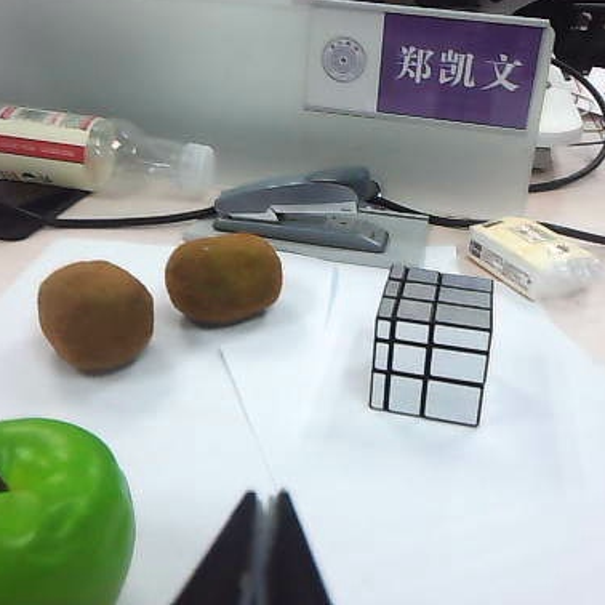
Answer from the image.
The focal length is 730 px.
For a person standing opposite the camera and facing it, which side of the grey stapler is the kiwi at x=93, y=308 on from their point of view, left or right?
right
Would turning the camera right reduce the error in centring the kiwi?
no
